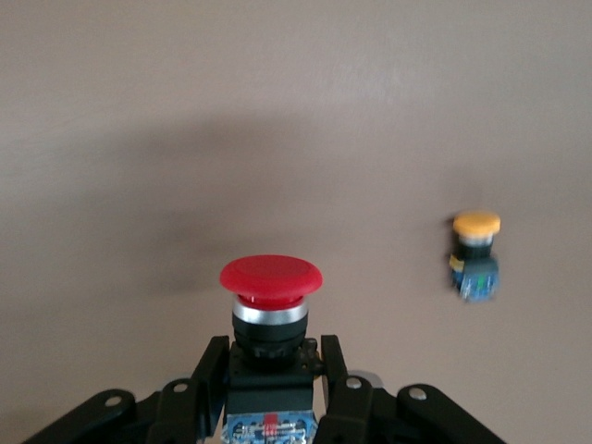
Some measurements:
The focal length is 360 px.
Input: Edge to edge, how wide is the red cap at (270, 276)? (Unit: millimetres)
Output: 39 millimetres.
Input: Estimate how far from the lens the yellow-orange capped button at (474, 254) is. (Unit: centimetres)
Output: 32 centimetres.
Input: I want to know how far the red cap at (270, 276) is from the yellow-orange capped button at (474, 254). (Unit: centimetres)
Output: 25 centimetres.
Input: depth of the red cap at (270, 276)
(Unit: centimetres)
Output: 14 centimetres.
